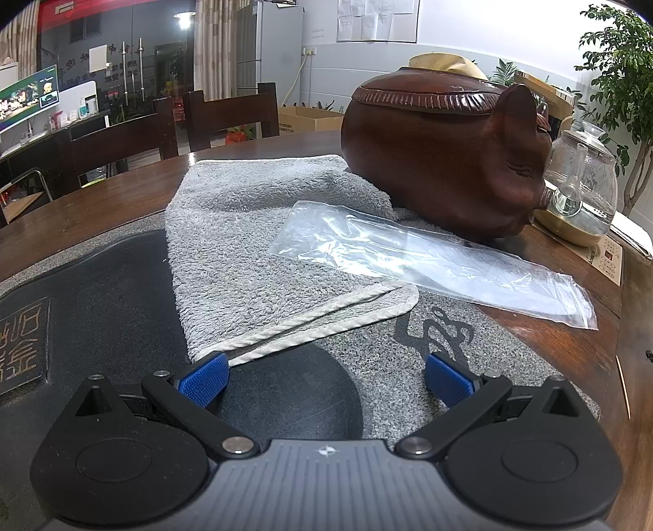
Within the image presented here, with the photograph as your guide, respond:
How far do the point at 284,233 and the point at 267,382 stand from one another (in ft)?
0.36

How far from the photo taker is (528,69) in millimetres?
1312

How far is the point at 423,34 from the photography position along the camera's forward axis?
1.81m

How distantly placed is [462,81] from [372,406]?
0.793 feet

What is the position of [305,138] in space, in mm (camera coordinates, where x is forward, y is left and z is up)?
(554, 42, 282)

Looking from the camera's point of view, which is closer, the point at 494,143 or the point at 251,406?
the point at 251,406

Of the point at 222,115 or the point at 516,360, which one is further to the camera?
the point at 222,115

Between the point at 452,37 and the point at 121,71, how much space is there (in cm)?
332.4

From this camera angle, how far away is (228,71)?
2983 millimetres

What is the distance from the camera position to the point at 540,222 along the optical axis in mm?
331

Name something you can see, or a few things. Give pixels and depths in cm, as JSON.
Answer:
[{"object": "grey towel", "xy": [253, 229], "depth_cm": 23.6}]

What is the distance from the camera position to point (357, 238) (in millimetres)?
214

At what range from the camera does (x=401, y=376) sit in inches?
5.89

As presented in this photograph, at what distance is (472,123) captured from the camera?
184 mm

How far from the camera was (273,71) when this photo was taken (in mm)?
2925

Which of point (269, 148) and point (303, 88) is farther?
point (303, 88)

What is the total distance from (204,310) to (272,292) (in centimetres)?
4.2

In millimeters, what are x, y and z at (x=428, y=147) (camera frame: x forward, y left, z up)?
(215, -81, 106)
